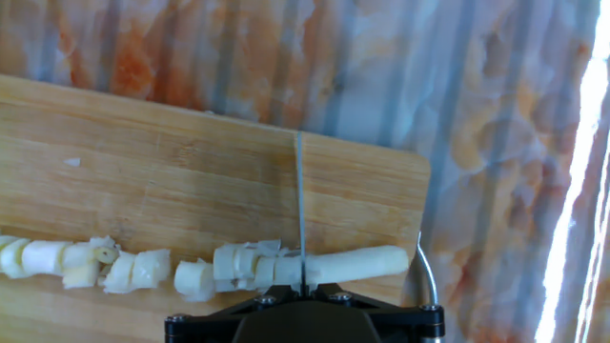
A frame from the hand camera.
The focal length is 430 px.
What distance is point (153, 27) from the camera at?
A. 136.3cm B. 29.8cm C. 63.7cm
B
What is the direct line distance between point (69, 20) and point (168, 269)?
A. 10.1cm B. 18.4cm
B
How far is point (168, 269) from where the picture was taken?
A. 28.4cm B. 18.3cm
A
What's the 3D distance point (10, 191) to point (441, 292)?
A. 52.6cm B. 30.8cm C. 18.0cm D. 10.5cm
B
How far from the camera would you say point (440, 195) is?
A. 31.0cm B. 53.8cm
A
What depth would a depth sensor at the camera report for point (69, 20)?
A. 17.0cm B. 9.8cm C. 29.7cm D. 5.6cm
C
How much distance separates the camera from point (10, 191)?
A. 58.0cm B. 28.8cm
B
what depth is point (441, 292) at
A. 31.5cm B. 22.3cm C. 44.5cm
A
